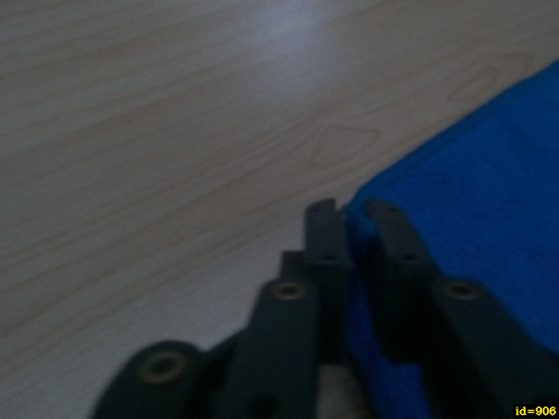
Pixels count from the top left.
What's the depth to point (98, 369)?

9.8 centimeters

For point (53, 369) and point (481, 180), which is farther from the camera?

point (481, 180)

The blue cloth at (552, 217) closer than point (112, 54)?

yes

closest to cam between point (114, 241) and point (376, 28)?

point (114, 241)

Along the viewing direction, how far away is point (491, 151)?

13.2 centimeters

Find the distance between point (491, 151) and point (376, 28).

8.2 centimeters

